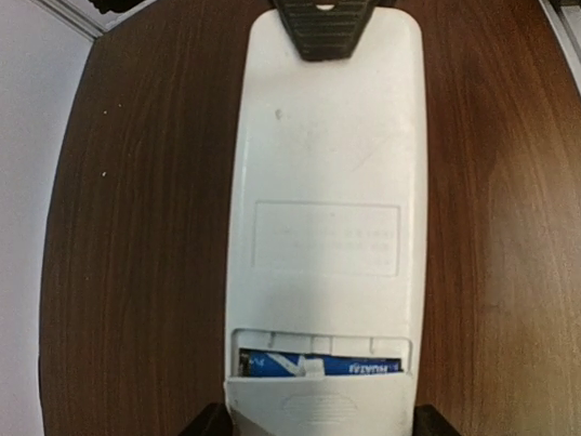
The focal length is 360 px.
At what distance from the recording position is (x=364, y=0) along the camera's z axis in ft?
0.305

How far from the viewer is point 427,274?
0.805 feet

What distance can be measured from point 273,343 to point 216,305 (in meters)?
0.239

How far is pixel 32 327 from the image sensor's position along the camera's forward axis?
46.9 centimetres

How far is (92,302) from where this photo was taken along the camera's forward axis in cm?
40.4

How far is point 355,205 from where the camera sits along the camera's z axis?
0.092 m

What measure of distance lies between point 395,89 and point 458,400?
0.220 metres

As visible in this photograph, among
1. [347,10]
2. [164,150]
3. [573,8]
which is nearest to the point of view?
[347,10]

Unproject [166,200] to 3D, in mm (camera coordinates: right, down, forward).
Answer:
(-134, -19, 379)

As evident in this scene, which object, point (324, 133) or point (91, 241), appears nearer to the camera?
point (324, 133)

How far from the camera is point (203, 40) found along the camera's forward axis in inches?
16.88

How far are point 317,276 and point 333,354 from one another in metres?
0.021

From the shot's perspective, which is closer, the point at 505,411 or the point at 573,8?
the point at 505,411

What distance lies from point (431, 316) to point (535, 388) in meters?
0.094

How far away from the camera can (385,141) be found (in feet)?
0.304

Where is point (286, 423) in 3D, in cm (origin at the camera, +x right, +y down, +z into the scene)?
(-0.2, 5.3, 8.5)

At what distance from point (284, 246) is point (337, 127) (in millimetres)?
35

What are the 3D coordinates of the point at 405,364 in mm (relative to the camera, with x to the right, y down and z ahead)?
(29, 37, 85)

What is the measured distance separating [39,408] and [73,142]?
434 mm

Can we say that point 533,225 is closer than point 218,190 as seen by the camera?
Yes

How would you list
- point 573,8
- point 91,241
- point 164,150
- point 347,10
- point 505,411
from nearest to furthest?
1. point 347,10
2. point 505,411
3. point 573,8
4. point 164,150
5. point 91,241

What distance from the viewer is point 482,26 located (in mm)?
270

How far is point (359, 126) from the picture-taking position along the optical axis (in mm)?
94
